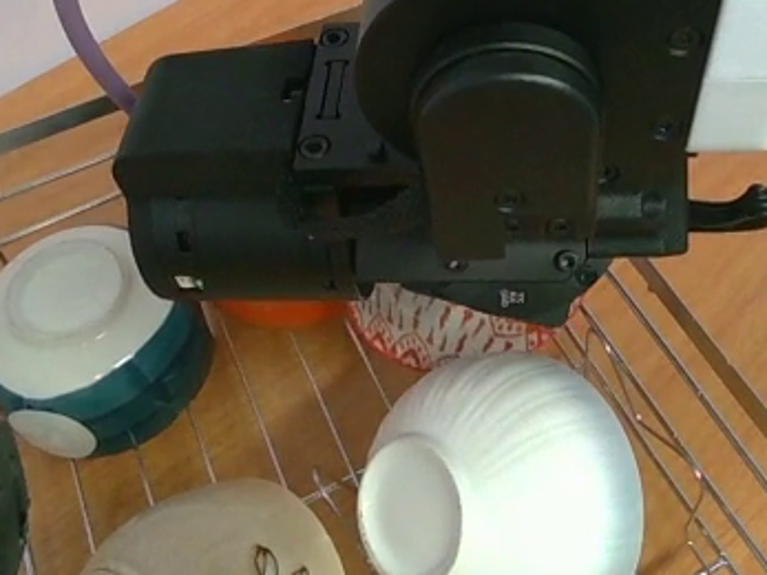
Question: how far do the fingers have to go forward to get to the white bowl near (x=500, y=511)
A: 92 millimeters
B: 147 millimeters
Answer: B

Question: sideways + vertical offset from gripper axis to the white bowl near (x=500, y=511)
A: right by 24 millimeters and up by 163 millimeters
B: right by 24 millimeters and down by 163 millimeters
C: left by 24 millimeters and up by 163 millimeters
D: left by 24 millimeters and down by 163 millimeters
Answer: B

